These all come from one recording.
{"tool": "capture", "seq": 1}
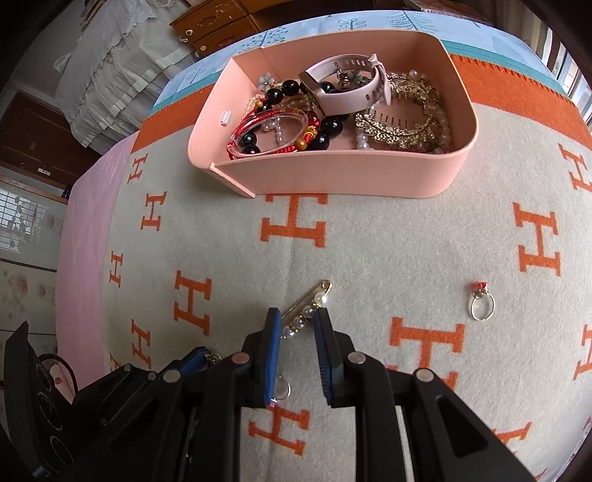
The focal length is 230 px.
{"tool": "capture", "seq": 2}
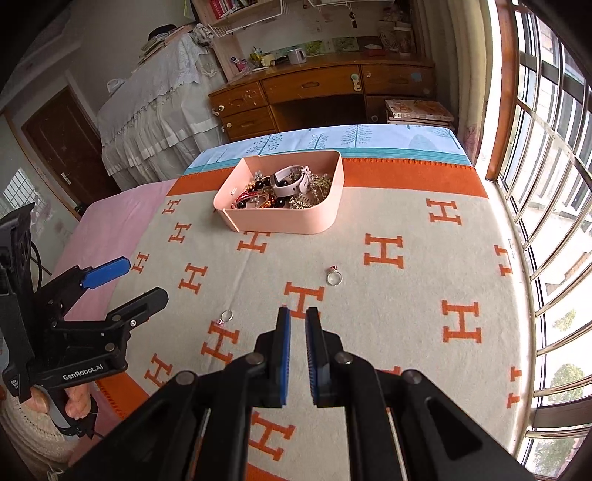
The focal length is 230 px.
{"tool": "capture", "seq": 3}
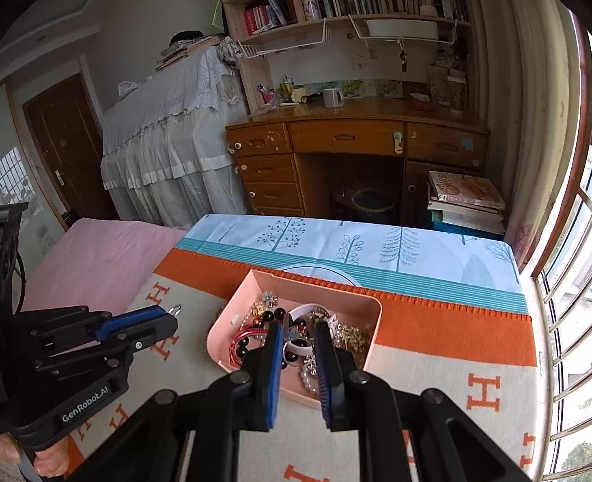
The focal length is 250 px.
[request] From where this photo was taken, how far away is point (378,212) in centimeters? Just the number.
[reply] 118.1
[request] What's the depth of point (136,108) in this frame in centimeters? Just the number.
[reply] 134.8
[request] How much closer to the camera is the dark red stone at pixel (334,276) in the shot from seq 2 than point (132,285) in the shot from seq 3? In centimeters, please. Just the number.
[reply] 38.8
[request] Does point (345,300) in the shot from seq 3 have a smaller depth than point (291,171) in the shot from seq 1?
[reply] No
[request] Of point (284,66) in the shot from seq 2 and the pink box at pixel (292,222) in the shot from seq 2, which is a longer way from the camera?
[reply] point (284,66) in the shot from seq 2
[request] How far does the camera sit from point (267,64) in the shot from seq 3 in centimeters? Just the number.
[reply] 126.7
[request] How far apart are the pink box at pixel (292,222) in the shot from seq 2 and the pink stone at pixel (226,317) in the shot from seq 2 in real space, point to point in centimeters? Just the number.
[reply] 14.3
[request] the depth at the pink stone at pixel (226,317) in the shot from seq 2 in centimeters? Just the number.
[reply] 25.6
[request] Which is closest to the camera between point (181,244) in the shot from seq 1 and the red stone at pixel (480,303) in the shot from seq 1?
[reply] red stone at pixel (480,303) in the shot from seq 1
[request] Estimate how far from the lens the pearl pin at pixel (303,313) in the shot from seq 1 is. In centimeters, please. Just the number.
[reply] 13.2
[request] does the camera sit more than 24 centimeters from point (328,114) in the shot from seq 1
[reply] No
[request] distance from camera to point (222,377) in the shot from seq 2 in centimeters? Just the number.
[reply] 6.5
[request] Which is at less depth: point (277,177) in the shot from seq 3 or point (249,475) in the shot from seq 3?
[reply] point (249,475) in the shot from seq 3
